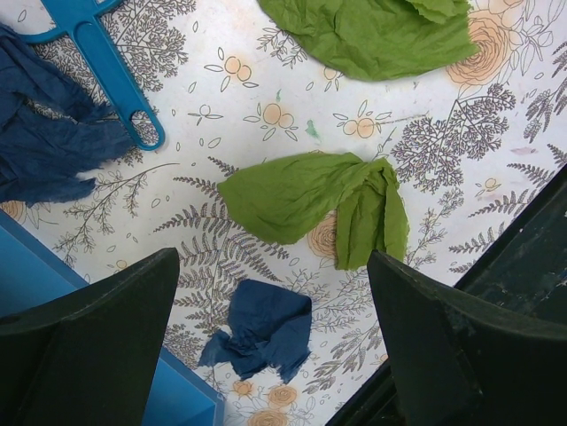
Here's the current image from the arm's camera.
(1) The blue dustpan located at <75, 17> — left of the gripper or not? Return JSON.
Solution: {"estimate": true}
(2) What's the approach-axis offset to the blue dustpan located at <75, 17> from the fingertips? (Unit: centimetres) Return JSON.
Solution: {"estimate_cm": 12.1}
